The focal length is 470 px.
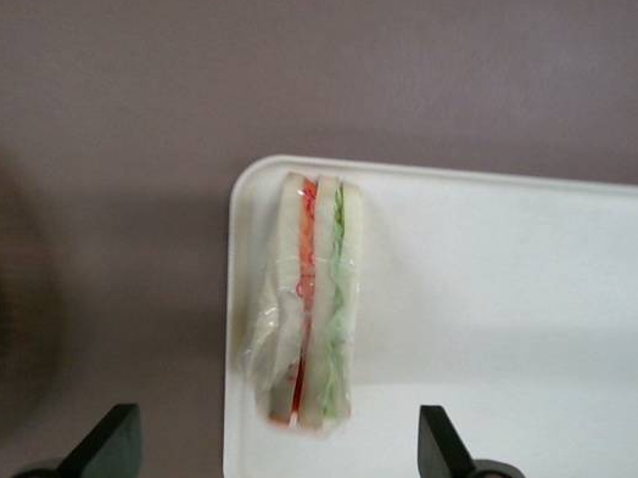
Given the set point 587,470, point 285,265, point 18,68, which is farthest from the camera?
point 587,470

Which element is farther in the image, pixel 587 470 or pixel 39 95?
pixel 587 470

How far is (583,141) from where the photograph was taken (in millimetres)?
293

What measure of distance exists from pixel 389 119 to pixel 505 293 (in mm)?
139

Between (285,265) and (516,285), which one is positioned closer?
(285,265)

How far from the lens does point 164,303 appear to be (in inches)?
13.24

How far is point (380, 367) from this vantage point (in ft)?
1.090

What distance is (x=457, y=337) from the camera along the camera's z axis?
0.323 m

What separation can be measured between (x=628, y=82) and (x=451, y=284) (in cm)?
16.0

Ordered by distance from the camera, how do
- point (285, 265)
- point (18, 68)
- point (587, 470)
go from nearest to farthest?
1. point (285, 265)
2. point (18, 68)
3. point (587, 470)

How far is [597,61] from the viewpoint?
0.930ft

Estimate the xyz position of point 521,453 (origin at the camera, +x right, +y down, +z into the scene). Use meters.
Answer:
(0.149, 0.157, 0.338)

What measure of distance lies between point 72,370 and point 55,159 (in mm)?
157

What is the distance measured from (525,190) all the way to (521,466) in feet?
0.670

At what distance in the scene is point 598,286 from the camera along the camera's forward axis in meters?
0.309

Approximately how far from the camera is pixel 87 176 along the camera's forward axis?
1.053ft

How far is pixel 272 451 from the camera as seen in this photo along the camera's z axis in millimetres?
353

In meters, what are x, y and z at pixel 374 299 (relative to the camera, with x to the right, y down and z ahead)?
(0.038, 0.042, 0.322)

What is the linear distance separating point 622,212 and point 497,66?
0.401ft

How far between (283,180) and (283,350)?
0.361 ft

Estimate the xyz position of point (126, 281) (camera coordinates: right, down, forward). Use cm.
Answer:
(-13.8, 3.1, 33.5)

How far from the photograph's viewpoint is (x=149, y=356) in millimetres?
346
